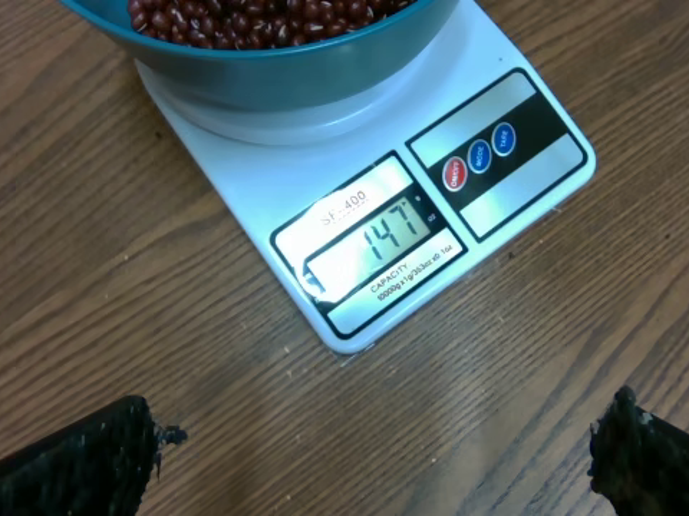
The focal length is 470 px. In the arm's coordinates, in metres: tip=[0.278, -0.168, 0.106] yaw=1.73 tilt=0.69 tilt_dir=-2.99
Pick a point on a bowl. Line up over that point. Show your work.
Bowl: at (292, 78)
Going straight down, the gripper lands at: (379, 396)
Gap right in the picture ~ -0.028 m
Gap up in the picture ~ 0.098 m
Picture right, in the arm's axes = (cos(yaw), sin(yaw)) = (cos(1.73), sin(1.73)) = (-0.159, 0.987)
Picture up, in the arm's axes = (-sin(yaw), cos(yaw)) = (-0.987, -0.159)
Move = gap right * picture right + gap up * picture up = -0.028 * (-0.159, 0.987) + 0.098 * (-0.987, -0.159) = (-0.092, -0.043) m
Goal = tip + move = (0.278, -0.168) + (-0.092, -0.043) = (0.186, -0.211) m
Distance to move = sqrt((-0.092)**2 + (-0.043)**2) = 0.102 m
Lined up before the move (within 0.02 m)? 0.102 >= 0.02, so no
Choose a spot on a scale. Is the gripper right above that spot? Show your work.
Scale: at (378, 185)
Going straight down, the gripper lands at: (379, 396)
Gap right in the picture ~ -0.002 m
Gap up in the picture ~ 0.090 m
Picture right, in the arm's axes = (cos(yaw), sin(yaw)) = (cos(1.73), sin(1.73)) = (-0.159, 0.987)
Picture up, in the arm's axes = (-sin(yaw), cos(yaw)) = (-0.987, -0.159)
Move = gap right * picture right + gap up * picture up = -0.002 * (-0.159, 0.987) + 0.090 * (-0.987, -0.159) = (-0.089, -0.016) m
Goal = tip + move = (0.278, -0.168) + (-0.089, -0.016) = (0.189, -0.184) m
Distance to move = sqrt((-0.089)**2 + (-0.016)**2) = 0.090 m
Lined up (within 0.02 m)? 0.090 >= 0.02, so no
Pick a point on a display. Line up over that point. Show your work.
Display: at (378, 238)
Going straight down, the gripper lands at: (379, 396)
Gap right in the picture ~ -0.002 m
Gap up in the picture ~ 0.066 m
Picture right, in the arm's axes = (cos(yaw), sin(yaw)) = (cos(1.73), sin(1.73)) = (-0.159, 0.987)
Picture up, in the arm's axes = (-sin(yaw), cos(yaw)) = (-0.987, -0.159)
Move = gap right * picture right + gap up * picture up = -0.002 * (-0.159, 0.987) + 0.066 * (-0.987, -0.159) = (-0.065, -0.012) m
Goal = tip + move = (0.278, -0.168) + (-0.065, -0.012) = (0.213, -0.180) m
Distance to move = sqrt((-0.065)**2 + (-0.012)**2) = 0.066 m
Lined up before the move (within 0.02 m)? 0.066 >= 0.02, so no
